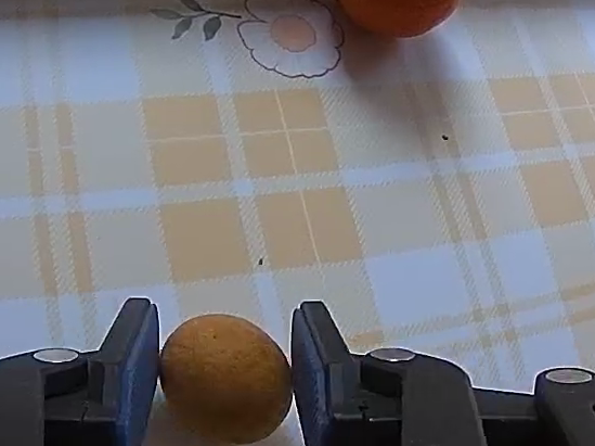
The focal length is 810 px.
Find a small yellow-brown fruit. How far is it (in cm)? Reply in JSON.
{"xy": [225, 371], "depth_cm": 15.7}
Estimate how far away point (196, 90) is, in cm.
21.4
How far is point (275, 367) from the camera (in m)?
0.16
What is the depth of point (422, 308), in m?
0.20
